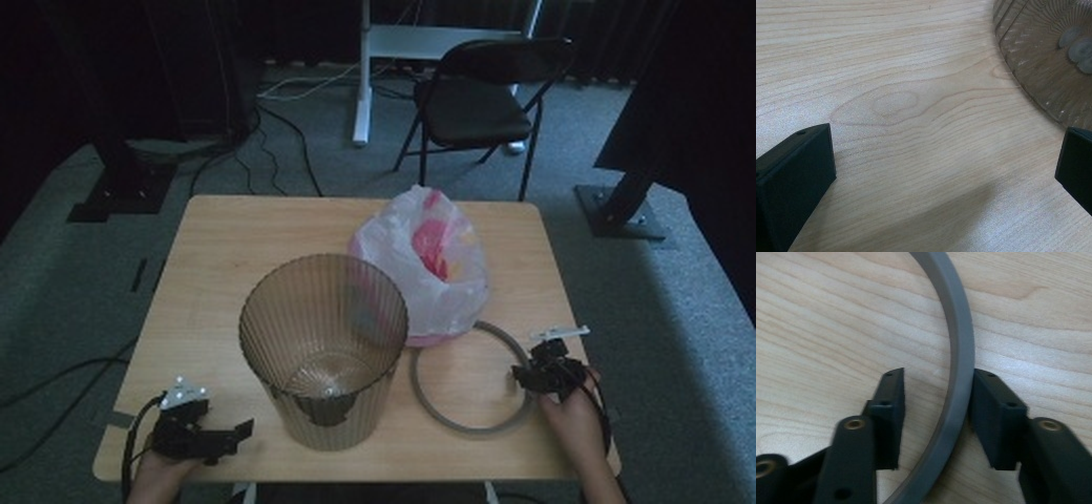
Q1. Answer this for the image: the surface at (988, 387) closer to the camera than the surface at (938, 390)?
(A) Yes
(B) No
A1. (A) Yes

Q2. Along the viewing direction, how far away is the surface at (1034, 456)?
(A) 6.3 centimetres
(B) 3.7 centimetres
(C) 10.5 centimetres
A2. (A) 6.3 centimetres

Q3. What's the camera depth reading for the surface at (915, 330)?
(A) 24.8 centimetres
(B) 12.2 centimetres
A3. (B) 12.2 centimetres

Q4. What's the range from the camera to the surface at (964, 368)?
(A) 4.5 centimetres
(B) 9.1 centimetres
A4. (B) 9.1 centimetres

